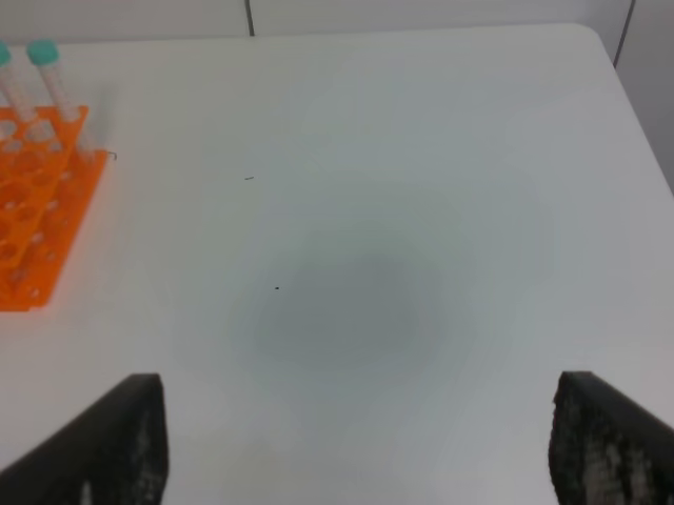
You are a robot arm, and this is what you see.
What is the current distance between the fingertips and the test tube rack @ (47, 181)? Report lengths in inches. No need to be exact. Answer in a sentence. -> Distance is 17 inches.
